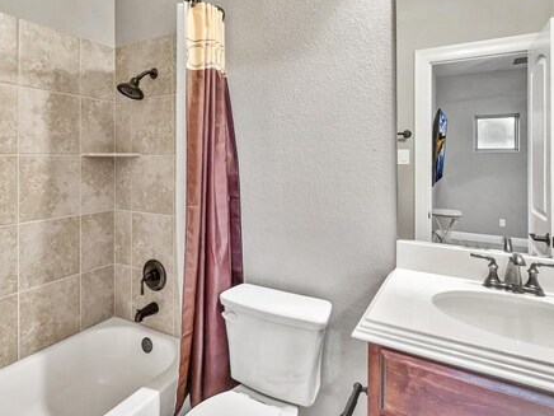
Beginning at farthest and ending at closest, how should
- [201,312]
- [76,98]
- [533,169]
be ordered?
[76,98], [201,312], [533,169]

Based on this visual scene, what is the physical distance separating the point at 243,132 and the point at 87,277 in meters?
1.14

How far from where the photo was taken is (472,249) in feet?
4.28

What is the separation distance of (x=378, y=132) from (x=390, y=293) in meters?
0.60

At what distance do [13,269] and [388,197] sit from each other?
5.28 ft

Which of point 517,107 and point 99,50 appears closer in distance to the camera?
point 517,107

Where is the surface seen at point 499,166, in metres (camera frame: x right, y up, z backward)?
(0.72, 0.13, -1.31)

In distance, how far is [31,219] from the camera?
1540 millimetres

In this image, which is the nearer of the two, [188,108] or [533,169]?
[533,169]

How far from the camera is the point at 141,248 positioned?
1.91 metres

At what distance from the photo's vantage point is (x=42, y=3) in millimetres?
1629

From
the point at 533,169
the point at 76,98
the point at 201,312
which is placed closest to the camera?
the point at 533,169

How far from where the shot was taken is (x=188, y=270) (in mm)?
1488

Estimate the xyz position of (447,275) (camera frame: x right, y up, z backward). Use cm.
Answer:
(58, -24, -132)

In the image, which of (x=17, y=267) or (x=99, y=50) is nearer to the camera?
(x=17, y=267)

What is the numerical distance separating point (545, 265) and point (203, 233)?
115 centimetres

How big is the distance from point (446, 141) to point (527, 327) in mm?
634

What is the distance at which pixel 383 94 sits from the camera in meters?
1.39

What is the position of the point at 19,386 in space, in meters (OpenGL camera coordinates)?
(-1.13, -0.78, -1.41)

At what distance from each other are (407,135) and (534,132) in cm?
36

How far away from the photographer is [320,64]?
148cm

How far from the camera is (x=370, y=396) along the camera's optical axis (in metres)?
0.88

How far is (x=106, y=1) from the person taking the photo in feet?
6.39
